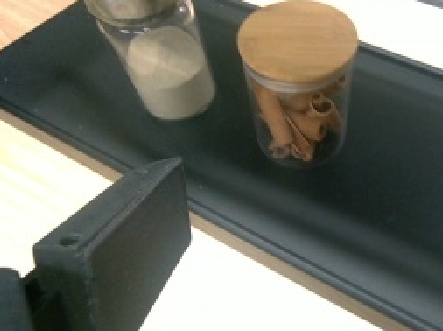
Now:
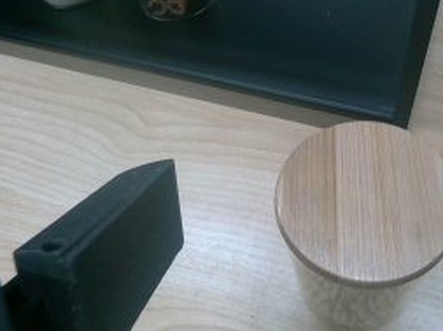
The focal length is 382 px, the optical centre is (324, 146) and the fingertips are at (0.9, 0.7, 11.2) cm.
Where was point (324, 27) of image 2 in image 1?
out of view
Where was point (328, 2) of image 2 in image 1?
out of view
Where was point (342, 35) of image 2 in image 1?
out of view
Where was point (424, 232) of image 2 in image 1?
out of view
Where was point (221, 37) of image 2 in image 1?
[354, 207]
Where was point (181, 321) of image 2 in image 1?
out of view
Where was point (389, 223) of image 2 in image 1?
out of view
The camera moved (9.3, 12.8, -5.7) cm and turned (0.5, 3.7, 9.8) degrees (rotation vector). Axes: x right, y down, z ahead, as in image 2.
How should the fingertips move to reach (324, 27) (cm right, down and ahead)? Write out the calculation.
Same point in image 1: out of view, so can't triangulate
Depth by eye ~ 31.0 cm
Right of the camera = (x - centre x) * depth / focal length = (324 - 324) * 31.0 / 382 = 0.0 cm
Down from the camera = (y - centre y) * depth / focal length = (27 - 146) * 31.0 / 382 = -9.7 cm
Offset = (right, down, depth) - fingertips = (0.0, -9.7, 31.0) - (0.9, 0.7, 11.2) = (-0.9, -10.4, 19.8) cm
Between the fingers? no
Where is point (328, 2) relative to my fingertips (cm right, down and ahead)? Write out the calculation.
Same point in image 1: out of view, so can't triangulate
Depth by eye ~ 33.0 cm
Right of the camera = (x - centre x) * depth / focal length = (328 - 324) * 33.0 / 382 = 0.3 cm
Down from the camera = (y - centre y) * depth / focal length = (2 - 146) * 33.0 / 382 = -12.4 cm
Offset = (right, down, depth) - fingertips = (0.3, -12.4, 33.0) - (0.9, 0.7, 11.2) = (-0.6, -13.1, 21.8) cm
Between the fingers? no
